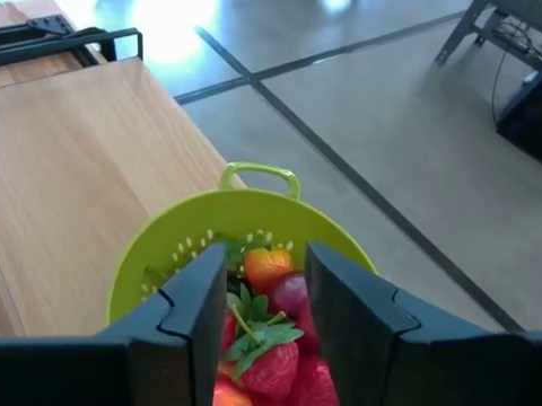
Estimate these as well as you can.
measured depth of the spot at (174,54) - 217.9 cm
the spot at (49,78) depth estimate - 34.5 cm
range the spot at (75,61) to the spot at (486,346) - 67.5 cm
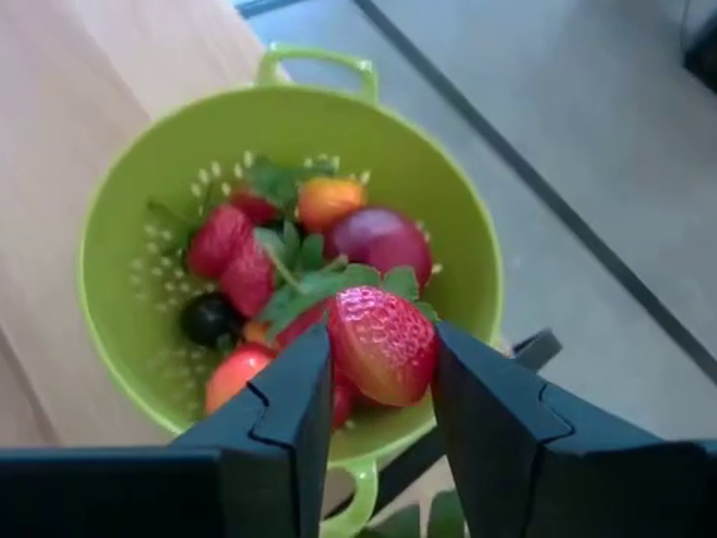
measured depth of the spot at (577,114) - 195.9 cm
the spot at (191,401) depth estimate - 17.0 cm
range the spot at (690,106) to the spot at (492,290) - 252.0 cm
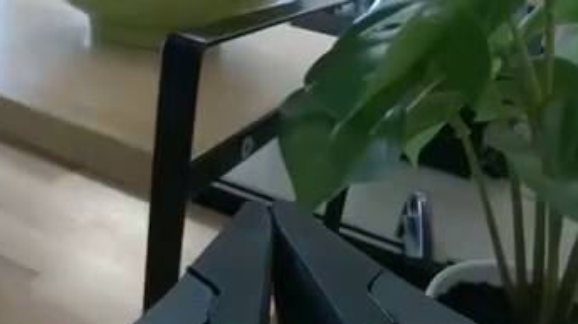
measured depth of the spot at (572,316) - 20.9 cm
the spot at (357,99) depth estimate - 14.4 cm
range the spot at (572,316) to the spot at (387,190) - 26.4 cm
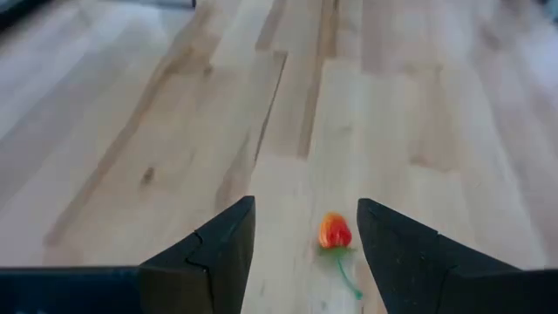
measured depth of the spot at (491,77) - 32.6 cm
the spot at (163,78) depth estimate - 30.6 cm
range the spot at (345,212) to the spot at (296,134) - 8.6 cm
